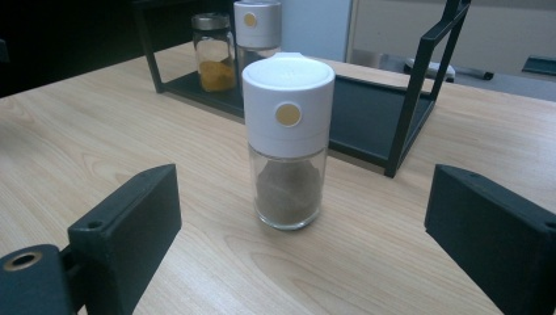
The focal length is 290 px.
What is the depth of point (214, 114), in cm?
45.2
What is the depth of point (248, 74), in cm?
19.8
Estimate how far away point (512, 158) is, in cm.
34.8
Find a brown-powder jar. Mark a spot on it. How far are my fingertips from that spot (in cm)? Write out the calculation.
Where the fingertips would meet: pixel (300, 174), depth ≈ 11.2 cm
Brown-powder jar: pixel (287, 142), depth ≈ 20.1 cm
Forward = object depth - fingertip depth = 20.1 - 11.2 = 8.9 cm
Right of the fingertips ≈ -0.2 cm
Down from the fingertips ≈ -1.7 cm
Total distance = sqrt(forward^2 + right^2 + down^2) = sqrt(8.9^2 + (-0.2)^2 + (-1.7)^2) = 9.1 cm
